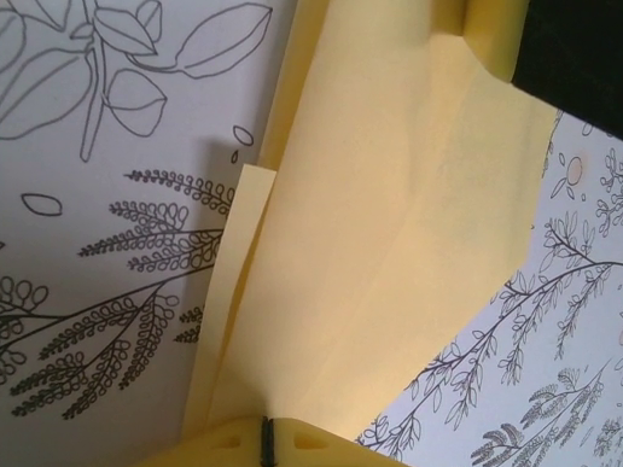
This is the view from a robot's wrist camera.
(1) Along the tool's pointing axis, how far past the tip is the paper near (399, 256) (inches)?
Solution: approx. 1.1 inches
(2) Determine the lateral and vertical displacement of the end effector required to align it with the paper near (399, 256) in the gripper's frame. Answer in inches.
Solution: right 1.2 inches / up 1.1 inches
